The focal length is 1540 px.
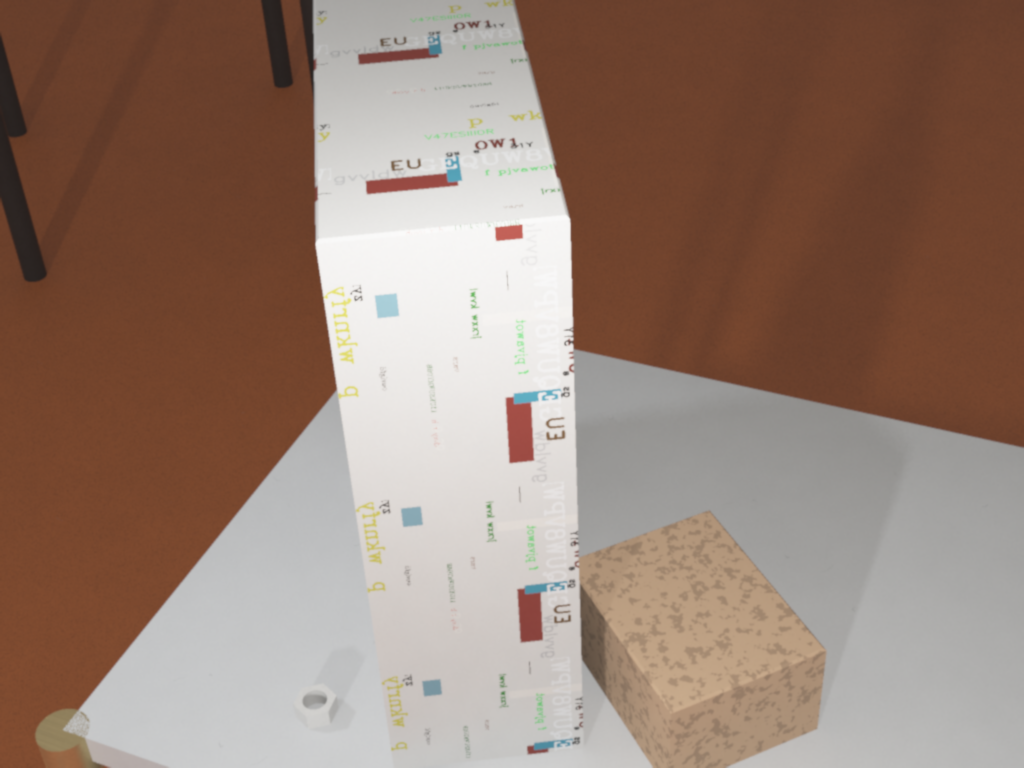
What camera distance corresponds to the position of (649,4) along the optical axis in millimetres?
2391

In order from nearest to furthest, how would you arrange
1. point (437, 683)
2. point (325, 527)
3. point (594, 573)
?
point (437, 683)
point (594, 573)
point (325, 527)

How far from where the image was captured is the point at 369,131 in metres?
0.42

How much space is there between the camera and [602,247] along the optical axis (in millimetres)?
1864

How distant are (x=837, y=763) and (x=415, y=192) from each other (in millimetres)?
240

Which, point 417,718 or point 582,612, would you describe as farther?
point 582,612

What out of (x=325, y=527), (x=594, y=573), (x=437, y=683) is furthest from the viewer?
(x=325, y=527)

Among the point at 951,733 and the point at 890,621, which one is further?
the point at 890,621

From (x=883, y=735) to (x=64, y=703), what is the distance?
39.06 inches

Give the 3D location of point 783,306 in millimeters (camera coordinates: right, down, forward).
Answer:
(309, -88, 1752)

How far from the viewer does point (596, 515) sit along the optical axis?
23.43 inches

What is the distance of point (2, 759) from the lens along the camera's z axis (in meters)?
1.30

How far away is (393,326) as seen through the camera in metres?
0.39

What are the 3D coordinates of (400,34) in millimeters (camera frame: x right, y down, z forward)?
(-34, -105, 464)

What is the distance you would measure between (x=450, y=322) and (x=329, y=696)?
18.1 cm

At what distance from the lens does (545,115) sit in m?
2.13

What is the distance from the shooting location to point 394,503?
432 mm

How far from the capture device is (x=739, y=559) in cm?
51.7

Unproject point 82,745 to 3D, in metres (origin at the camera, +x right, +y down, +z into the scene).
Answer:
(-0.145, 0.122, 0.521)

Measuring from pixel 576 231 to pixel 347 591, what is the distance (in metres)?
1.36

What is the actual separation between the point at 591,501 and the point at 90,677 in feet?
2.91

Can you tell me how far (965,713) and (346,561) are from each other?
228 millimetres

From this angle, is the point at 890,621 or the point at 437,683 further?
the point at 890,621
